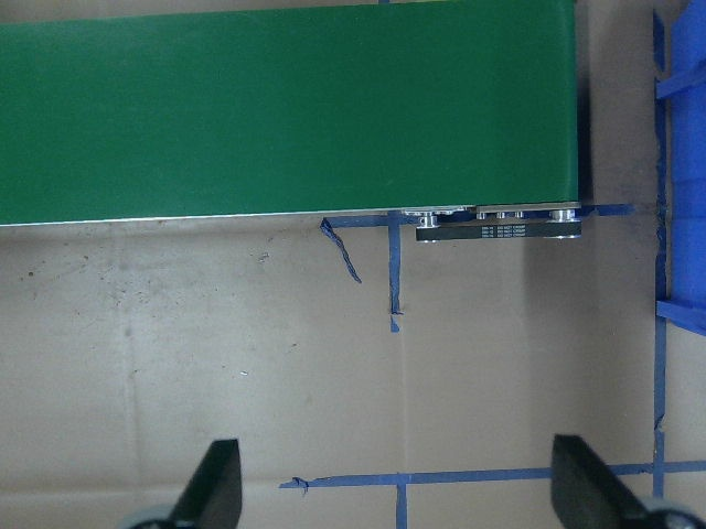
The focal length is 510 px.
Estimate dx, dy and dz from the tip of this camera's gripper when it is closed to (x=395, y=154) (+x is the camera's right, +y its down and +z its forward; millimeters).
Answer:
(19, -141, 229)

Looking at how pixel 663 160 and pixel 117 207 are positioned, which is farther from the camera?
pixel 663 160

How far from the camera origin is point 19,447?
0.482 m

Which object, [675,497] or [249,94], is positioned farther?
[675,497]

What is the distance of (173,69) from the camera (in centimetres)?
38.7

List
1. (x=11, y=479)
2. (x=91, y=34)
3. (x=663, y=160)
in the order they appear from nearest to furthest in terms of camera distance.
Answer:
(x=91, y=34)
(x=663, y=160)
(x=11, y=479)

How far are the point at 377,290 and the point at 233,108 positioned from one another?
19.7 centimetres

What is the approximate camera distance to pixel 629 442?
476mm

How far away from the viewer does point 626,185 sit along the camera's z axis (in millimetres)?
456

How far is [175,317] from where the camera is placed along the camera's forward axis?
0.470m

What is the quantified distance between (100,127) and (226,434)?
0.288 metres

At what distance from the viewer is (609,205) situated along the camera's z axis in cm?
45.8

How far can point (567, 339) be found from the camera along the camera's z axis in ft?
1.538

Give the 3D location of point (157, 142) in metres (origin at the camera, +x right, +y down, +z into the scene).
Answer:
(-0.151, -0.093, 0.391)

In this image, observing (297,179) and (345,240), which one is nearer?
(297,179)

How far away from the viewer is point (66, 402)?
0.478 metres

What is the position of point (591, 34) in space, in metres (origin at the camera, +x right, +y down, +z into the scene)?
(0.206, -0.201, 0.446)

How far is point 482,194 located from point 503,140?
0.043m

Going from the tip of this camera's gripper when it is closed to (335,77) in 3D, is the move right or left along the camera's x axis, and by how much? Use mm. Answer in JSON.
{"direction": "left", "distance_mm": 26}

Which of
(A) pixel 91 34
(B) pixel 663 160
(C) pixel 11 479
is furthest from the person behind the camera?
(C) pixel 11 479

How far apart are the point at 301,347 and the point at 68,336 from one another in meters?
0.215

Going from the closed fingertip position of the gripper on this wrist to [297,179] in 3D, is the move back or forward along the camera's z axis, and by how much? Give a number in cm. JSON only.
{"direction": "forward", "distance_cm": 23.1}

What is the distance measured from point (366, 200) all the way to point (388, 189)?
1.9 centimetres

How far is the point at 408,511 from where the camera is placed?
48.4 cm

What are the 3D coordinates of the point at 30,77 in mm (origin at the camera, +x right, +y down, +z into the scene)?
(-248, -143, 389)

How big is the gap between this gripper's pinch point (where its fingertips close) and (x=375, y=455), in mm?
341

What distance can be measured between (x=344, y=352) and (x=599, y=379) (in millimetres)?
236
